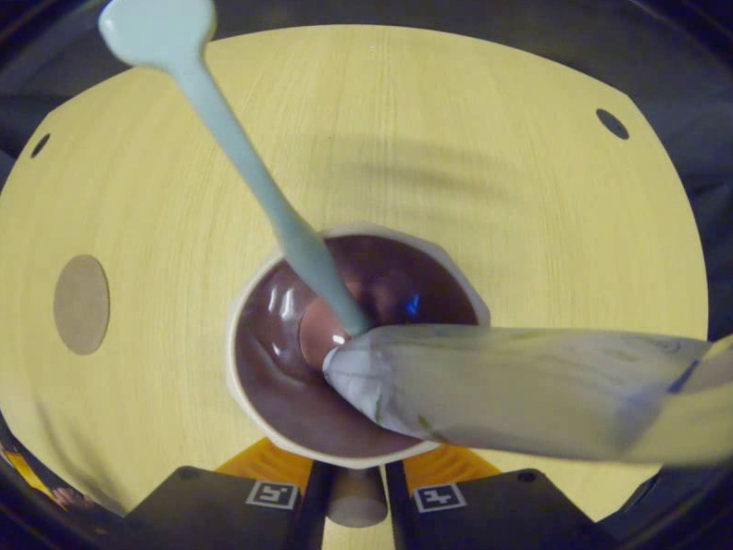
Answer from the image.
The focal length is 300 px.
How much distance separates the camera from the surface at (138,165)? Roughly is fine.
0.20 m

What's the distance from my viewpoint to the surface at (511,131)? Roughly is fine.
0.23 m

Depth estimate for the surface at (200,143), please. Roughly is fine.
0.21 m

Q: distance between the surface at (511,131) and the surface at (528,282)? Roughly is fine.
0.17 m

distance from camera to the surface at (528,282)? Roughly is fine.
0.20 m

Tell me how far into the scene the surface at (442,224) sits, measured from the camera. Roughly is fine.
0.20 m

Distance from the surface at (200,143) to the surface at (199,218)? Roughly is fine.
0.09 m

